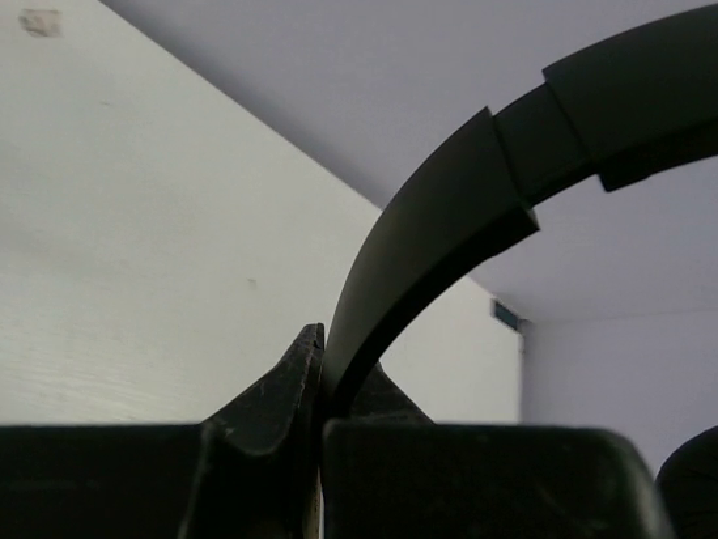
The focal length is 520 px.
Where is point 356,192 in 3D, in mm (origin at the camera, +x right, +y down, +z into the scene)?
(-3, -96, 648)

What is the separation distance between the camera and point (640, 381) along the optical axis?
846 mm

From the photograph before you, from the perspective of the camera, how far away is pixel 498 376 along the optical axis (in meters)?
0.869

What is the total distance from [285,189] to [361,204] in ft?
0.416

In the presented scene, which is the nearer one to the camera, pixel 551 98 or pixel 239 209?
pixel 551 98

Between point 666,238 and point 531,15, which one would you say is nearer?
point 531,15

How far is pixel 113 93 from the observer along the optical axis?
42.6 centimetres

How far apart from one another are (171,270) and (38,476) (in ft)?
1.421

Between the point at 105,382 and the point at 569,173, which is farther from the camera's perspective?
the point at 105,382

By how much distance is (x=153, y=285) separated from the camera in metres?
0.426

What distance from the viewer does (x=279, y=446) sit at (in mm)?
65

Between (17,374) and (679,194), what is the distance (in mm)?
646

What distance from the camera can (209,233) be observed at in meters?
0.477

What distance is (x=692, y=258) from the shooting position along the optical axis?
0.686 metres

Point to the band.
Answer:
(471, 212)

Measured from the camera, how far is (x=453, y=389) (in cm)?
75.2

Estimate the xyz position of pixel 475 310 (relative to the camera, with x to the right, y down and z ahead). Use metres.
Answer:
(0.190, 0.067, 0.838)

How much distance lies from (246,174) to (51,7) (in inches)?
8.08
